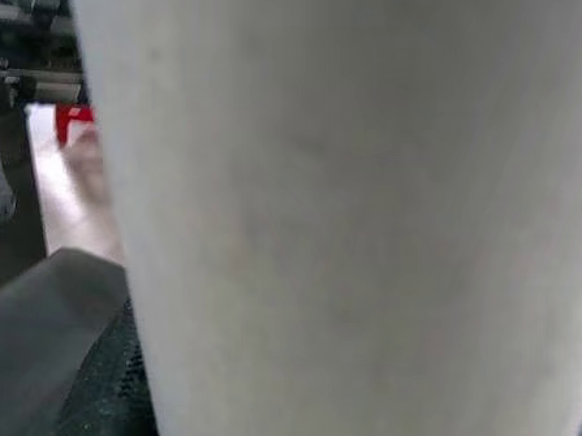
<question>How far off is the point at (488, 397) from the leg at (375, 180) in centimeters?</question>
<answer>around 2.8 centimetres</answer>
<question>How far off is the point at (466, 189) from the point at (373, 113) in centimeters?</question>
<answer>around 1.1 centimetres</answer>
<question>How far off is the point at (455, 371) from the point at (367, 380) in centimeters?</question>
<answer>around 0.9 centimetres</answer>
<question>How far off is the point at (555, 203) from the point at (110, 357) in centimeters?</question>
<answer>around 5.5 centimetres</answer>
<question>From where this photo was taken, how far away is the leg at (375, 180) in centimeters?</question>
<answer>around 4.4 centimetres</answer>
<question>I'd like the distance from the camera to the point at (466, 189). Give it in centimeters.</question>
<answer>around 4.4 centimetres</answer>
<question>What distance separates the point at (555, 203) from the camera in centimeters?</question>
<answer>around 4.6 centimetres</answer>
